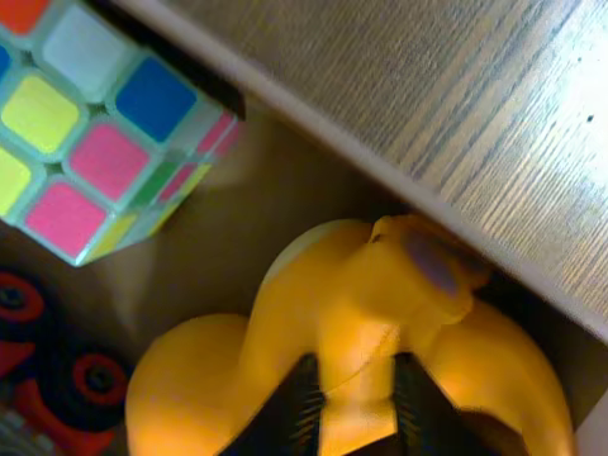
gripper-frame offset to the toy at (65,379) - 11 cm left, then 4 cm down, then 4 cm forward
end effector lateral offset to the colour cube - 7 cm left
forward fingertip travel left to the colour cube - 3 cm
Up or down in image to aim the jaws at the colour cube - up
